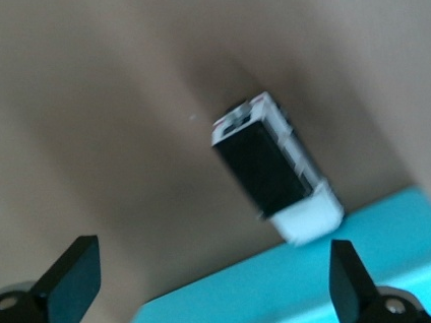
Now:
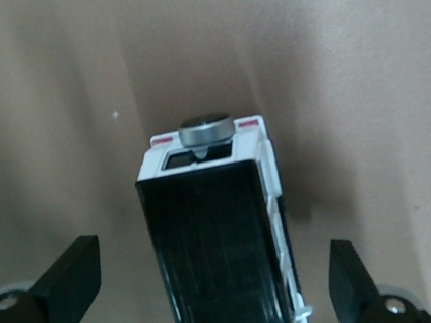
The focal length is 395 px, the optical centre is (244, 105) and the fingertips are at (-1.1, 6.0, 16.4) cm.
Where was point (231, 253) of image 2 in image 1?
[265, 167]
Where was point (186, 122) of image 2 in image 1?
[228, 110]
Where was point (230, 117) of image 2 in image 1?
[248, 99]
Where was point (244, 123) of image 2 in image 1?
[256, 100]
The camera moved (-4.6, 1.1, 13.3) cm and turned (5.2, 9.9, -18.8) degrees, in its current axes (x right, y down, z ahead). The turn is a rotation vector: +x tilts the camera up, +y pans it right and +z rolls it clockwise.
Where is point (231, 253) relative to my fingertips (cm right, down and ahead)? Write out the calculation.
Match in image 1: (265, 167)
Lens distortion: small
Without the rotation = (265, 167) rotated by (-5.2, -9.9, 18.8) degrees = (170, 197)
Disparity in x = 170 − 231 = -61 px
Pixels from centre = 170 − 244 = -74 px
Depth = (focal length × move right − pixels from centre × move ahead) ÷ disparity = (395 × (-4.6) − (-74) × 13.3) ÷ (-61) = (-1817 − (-984.2)) ÷ (-61) = -832.8 ÷ (-61) = 13.7 cm
Right of the camera = (x − centre x) × depth ÷ focal length = (231 − 244) × 13.7 ÷ 395 = -0.5 cm
Down from the camera = (y − centre y) × depth ÷ focal length = (253 − 105) × 13.7 ÷ 395 = 5.1 cm
Offset = (right, down, depth) − fingertips = (-0.5, 5.1, 13.7) − (-1.1, 6.0, 16.4) = (0.6, -0.9, -2.7) cm
Would the fingertips close on that exact spot? maybe
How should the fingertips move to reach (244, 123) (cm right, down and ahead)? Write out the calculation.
Match in image 1: (256, 100)
Lens distortion: small
Without the rotation = (256, 100) rotated by (-5.2, -9.9, 18.8) degrees = (184, 128)
Disparity in x = 184 − 244 = -60 px
Pixels from centre = 184 − 244 = -60 px
Depth = (focal length × move right − pixels from centre × move ahead) ÷ disparity = (395 × (-4.6) − (-60) × 13.3) ÷ (-60) = (-1817 − (-798)) ÷ (-60) = -1019 ÷ (-60) = 17.0 cm
Right of the camera = (x − centre x) × depth ÷ focal length = (244 − 244) × 17.0 ÷ 395 = 0.0 cm
Down from the camera = (y − centre y) × depth ÷ focal length = (123 − 105) × 17.0 ÷ 395 = 0.8 cm
Offset = (right, down, depth) − fingertips = (0.0, 0.8, 17.0) − (-1.1, 6.0, 16.4) = (1.1, -5.2, 0.6) cm
Would the fingertips close on that exact spot? no
